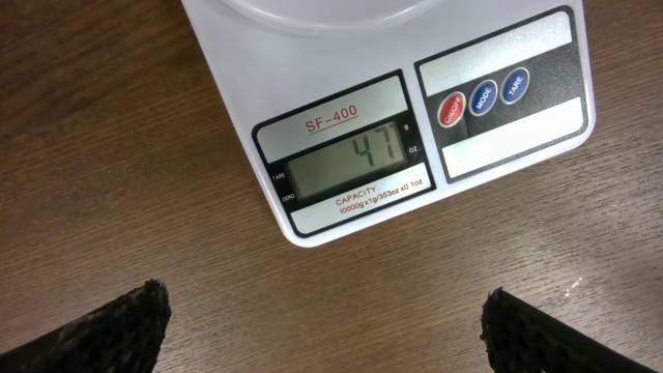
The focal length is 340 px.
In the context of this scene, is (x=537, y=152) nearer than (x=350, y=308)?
Yes

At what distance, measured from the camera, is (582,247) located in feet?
0.585

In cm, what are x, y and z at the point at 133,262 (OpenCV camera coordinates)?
(-10.5, 3.9, 17.5)

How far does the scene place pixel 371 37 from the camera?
0.137 meters

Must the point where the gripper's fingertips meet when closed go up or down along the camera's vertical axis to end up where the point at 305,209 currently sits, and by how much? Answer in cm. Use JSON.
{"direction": "up", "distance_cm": 2.4}

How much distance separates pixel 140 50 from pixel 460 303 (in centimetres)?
20.7

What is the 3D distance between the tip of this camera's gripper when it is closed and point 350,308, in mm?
92

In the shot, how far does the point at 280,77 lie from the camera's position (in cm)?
13.9

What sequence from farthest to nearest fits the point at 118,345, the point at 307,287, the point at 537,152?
the point at 307,287 → the point at 537,152 → the point at 118,345

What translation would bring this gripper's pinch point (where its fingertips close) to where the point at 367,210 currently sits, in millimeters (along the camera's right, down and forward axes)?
(17, -23, 62)

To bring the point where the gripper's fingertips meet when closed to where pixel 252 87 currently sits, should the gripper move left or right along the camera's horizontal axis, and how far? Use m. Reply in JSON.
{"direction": "left", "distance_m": 0.032}

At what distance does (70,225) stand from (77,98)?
0.064 m

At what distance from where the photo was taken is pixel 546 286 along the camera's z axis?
7.15 inches

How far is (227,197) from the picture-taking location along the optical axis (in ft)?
0.561

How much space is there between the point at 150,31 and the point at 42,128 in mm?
72

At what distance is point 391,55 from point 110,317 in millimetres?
129

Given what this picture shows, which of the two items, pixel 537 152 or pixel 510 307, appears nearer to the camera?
pixel 510 307

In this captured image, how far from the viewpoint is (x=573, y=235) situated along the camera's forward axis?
0.582 ft

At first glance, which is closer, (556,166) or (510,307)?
(510,307)

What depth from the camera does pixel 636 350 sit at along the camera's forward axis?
18.8 centimetres

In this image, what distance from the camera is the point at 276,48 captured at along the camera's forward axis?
0.137 meters

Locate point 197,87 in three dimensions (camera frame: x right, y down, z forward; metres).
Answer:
(-0.065, -0.049, 0.162)

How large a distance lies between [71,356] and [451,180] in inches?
5.68

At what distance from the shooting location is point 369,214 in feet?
0.518

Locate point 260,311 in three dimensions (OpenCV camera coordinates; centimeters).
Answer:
(-3.9, 6.7, 18.1)

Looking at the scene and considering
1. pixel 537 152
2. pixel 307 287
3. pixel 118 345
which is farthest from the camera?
pixel 307 287

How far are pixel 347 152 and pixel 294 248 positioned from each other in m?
0.060
